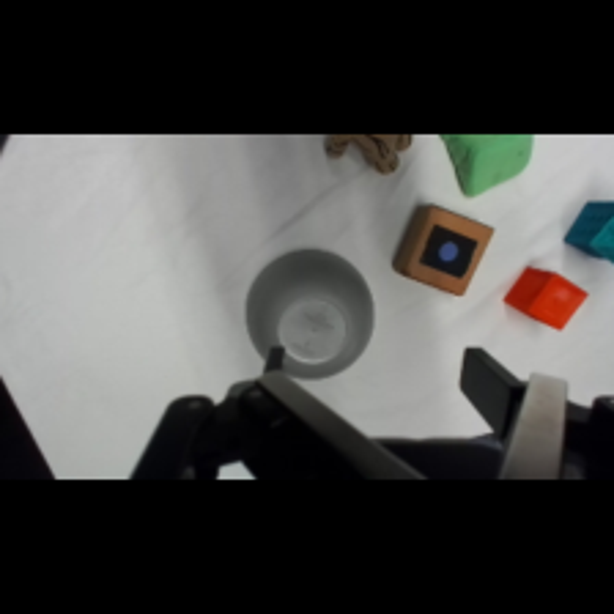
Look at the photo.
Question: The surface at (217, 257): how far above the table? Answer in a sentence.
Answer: Its height is 0.0 inches.

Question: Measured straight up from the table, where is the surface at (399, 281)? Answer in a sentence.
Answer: Its height is 0.0 inches.

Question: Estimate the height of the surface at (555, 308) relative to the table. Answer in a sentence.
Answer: Its height is 2.1 inches.

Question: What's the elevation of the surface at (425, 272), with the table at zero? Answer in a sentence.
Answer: Its height is 1.5 inches.

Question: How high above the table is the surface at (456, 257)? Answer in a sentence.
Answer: Its height is 1.5 inches.

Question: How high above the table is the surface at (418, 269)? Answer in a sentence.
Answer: It's 1.5 inches up.

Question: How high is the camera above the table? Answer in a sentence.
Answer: It's 17.3 inches up.

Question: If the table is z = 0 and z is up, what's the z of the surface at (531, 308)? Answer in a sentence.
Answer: Its height is 1.9 inches.

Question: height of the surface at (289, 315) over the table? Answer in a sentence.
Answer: It's 2.7 inches up.

